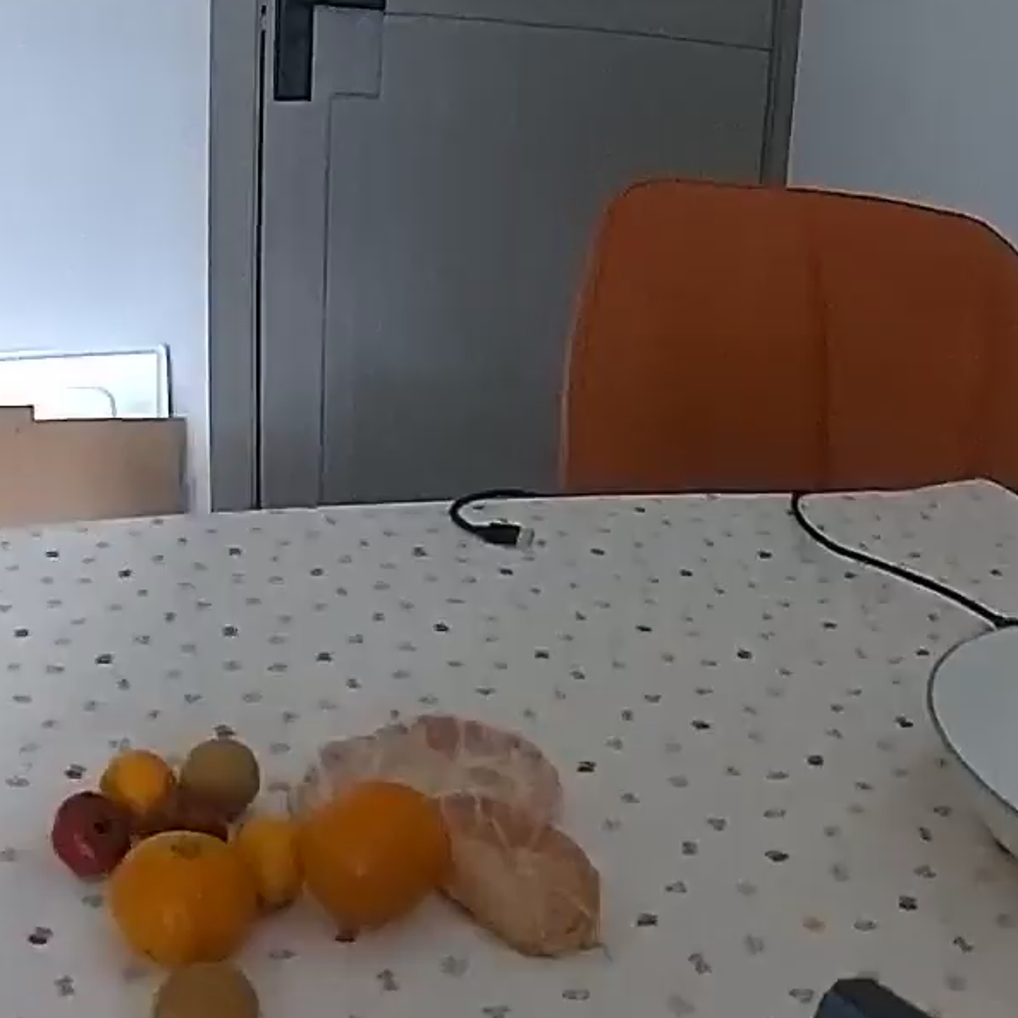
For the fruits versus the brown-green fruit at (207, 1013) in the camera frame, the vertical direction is up.
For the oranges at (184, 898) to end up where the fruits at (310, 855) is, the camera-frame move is 3.2 cm right, 0.9 cm up and 2.1 cm forward.
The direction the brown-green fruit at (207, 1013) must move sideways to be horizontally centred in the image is right.
